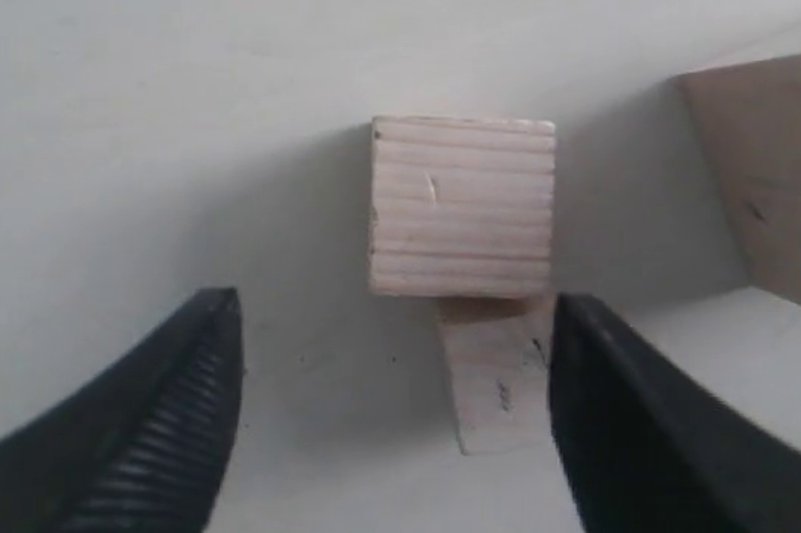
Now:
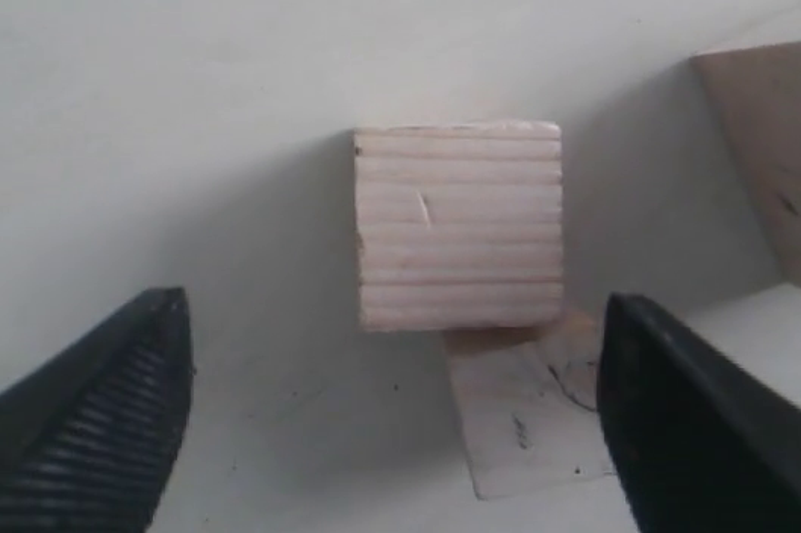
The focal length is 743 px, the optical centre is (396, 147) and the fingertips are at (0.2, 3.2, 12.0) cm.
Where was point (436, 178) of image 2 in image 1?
[444, 163]
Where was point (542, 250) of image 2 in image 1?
[534, 232]
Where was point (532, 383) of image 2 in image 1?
[516, 353]
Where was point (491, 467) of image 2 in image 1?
[476, 425]
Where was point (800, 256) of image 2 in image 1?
[764, 260]
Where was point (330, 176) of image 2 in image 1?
[348, 164]
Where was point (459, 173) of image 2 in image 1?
[464, 159]
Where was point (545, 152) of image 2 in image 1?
[542, 145]
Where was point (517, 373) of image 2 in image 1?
[503, 343]
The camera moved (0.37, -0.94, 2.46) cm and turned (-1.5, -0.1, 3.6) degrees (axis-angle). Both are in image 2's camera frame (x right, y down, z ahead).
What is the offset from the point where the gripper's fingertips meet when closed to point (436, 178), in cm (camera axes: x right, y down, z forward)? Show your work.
In image 1: (444, 163)
Lens distortion: small
Corrected for the turn = (444, 163) rotated by (1.5, 0.1, -3.6) degrees = (446, 140)
Parallax in y = 140 - 178 = -38 px
Pixels from centre = 140 - 147 = -7 px
Depth = (focal length × move down - pixels from centre × move ahead) / parallax = (743 × (-0.94) - (-7) × 2.46) / (-38) = (-698.42 - (-17.22)) / (-38) = -681.2 / (-38) = 17.9 cm
Right of the camera = (x - centre x) × depth / focal length = (436 - 396) × 17.9 / 743 = 1.0 cm
Down from the camera = (y - centre y) × depth / focal length = (178 - 147) × 17.9 / 743 = 0.7 cm
Offset = (right, down, depth) - fingertips = (1.0, 0.7, 17.9) - (0.2, 3.2, 12.0) = (0.8, -2.5, 5.9) cm
Is that point where the fingertips would close? no
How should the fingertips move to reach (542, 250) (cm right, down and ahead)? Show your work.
In image 1: (534, 232)
Lens distortion: small
Corrected for the turn = (534, 232) rotated by (1.5, 0.1, -3.6) degrees = (539, 204)
Parallax in y = 204 - 250 = -46 px
Pixels from centre = 204 - 147 = 57 px
Depth = (focal length × move down - pixels from centre × move ahead) / parallax = (743 × (-0.94) - 57 × 2.46) / (-46) = (-698.42 - 140.22) / (-46) = -838.64 / (-46) = 18.2 cm
Right of the camera = (x - centre x) × depth / focal length = (542 - 396) × 18.2 / 743 = 3.6 cm
Down from the camera = (y - centre y) × depth / focal length = (250 - 147) × 18.2 / 743 = 2.5 cm
Offset = (right, down, depth) - fingertips = (3.6, 2.5, 18.2) - (0.2, 3.2, 12.0) = (3.4, -0.7, 6.2) cm
Is that point where the fingertips would close? no
